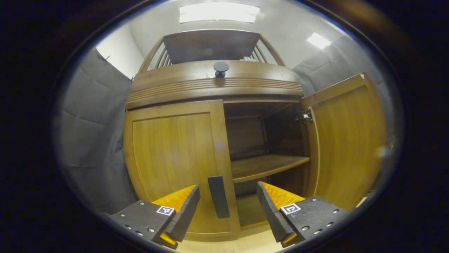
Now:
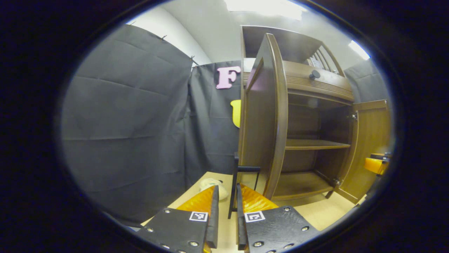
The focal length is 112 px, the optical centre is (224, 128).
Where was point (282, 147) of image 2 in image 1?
moved
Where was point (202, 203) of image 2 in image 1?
on the gripper
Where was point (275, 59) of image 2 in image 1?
moved
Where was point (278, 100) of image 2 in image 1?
moved
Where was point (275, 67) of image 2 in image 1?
moved
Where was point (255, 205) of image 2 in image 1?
on the gripper
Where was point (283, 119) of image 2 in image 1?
moved
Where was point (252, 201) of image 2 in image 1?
on the gripper
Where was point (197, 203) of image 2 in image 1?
on the gripper
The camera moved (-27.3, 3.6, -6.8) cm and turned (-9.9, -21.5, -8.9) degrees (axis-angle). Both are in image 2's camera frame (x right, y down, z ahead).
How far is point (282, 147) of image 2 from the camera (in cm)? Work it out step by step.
Same point in image 1: it moved, so can't triangulate
Estimated depth ≈ 11.6 cm
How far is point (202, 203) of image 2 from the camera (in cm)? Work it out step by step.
Same point in image 1: it moves with the camera, so can't triangulate
Estimated depth ≈ 8.7 cm
